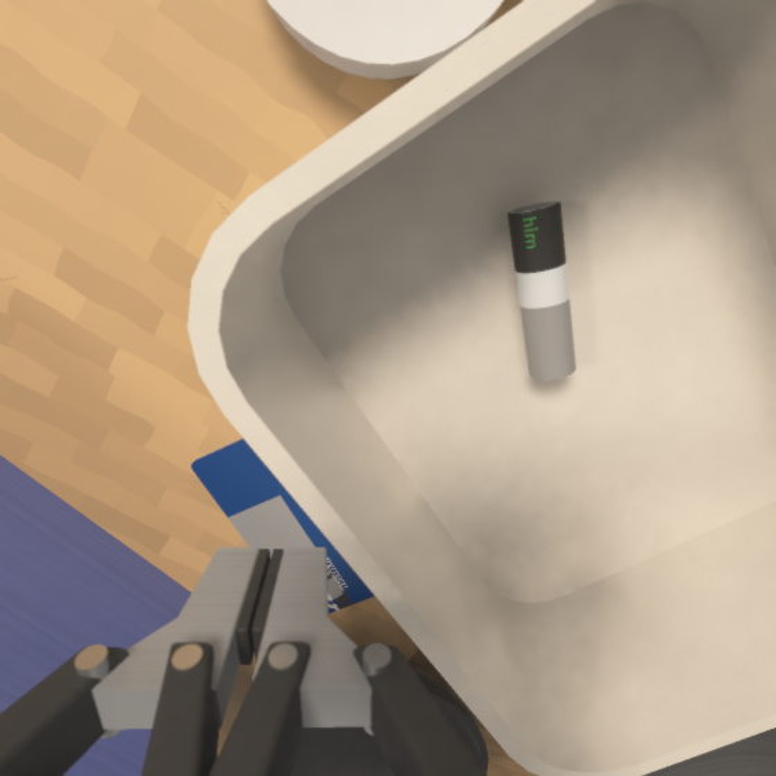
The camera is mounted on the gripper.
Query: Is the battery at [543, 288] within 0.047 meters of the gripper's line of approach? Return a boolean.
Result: false
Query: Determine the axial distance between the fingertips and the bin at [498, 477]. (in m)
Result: 0.066 meters
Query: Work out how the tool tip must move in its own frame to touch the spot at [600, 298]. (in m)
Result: right by 0.093 meters, then up by 0.043 meters, then forward by 0.066 meters
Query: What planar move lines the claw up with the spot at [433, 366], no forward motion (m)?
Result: right by 0.042 meters, then up by 0.021 meters
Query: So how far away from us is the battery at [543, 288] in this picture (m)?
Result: 0.140 meters
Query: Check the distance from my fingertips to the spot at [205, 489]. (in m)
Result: 0.086 meters
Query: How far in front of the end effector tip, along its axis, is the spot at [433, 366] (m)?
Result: 0.067 meters
